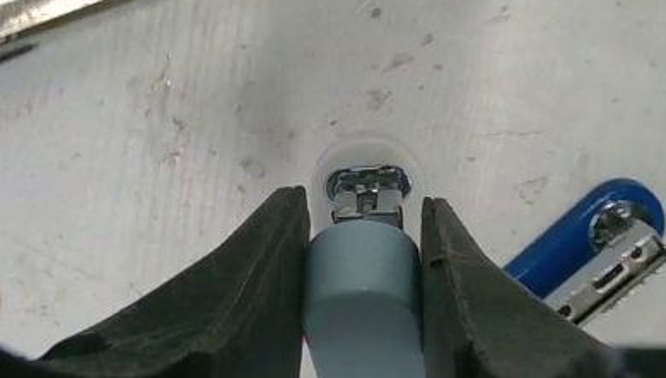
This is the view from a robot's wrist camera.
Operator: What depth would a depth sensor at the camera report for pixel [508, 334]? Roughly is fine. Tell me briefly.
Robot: Depth: 8 centimeters.
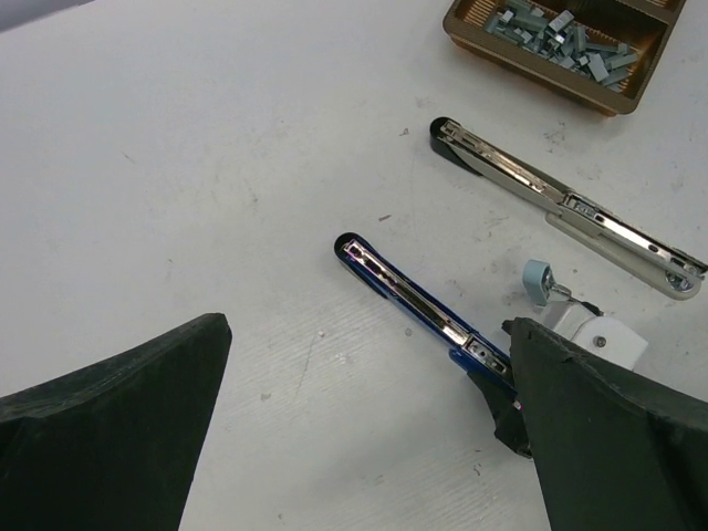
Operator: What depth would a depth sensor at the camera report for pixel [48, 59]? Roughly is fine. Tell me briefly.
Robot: Depth: 52 centimeters.
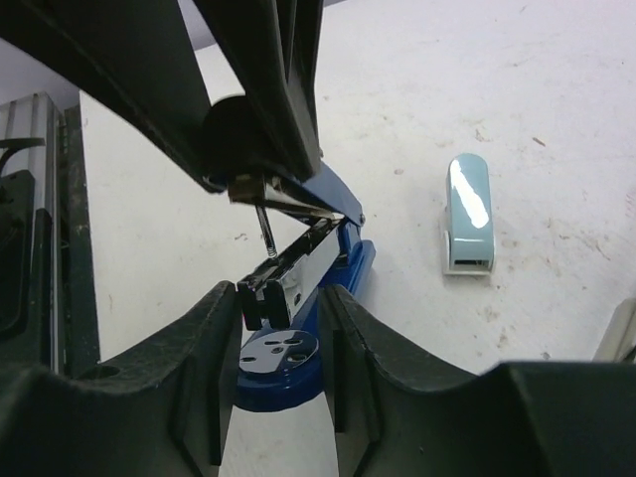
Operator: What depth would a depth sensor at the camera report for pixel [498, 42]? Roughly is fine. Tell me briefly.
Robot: Depth: 46 centimeters.
